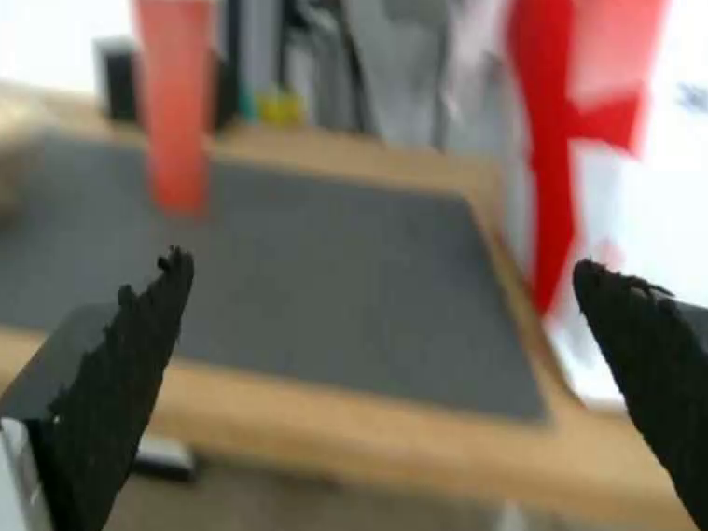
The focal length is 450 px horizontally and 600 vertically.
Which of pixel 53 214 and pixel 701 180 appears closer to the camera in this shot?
pixel 701 180

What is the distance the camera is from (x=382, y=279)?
1.426 ft

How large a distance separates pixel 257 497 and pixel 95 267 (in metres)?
0.943

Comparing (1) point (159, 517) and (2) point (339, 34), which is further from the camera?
(2) point (339, 34)

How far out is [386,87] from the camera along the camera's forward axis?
297.6 centimetres

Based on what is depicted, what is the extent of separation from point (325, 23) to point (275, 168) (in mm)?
1786

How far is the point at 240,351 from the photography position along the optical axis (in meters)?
0.326

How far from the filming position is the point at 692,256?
11.10 inches

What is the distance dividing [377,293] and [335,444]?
15.6 centimetres

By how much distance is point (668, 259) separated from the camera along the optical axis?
28.5cm

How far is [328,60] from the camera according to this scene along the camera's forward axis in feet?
7.697

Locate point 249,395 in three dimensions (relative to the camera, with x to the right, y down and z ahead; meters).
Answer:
(-0.068, 0.063, 0.292)

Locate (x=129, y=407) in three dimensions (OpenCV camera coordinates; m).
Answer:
(-0.045, 0.021, 0.088)

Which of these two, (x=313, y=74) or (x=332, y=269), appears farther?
(x=313, y=74)

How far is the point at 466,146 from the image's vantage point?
2.918 metres

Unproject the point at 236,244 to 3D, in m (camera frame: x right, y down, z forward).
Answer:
(-0.119, -0.015, 0.454)

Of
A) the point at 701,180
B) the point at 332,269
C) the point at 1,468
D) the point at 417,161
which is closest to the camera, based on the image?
the point at 1,468

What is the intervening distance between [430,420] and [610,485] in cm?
10.9

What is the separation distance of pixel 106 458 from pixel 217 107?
0.728 meters

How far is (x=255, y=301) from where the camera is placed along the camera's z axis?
0.379m

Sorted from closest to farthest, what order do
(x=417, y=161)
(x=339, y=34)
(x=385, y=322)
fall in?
(x=385, y=322)
(x=417, y=161)
(x=339, y=34)

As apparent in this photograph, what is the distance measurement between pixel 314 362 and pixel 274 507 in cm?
98.6

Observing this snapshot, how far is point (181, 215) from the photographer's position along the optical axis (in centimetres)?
49.4
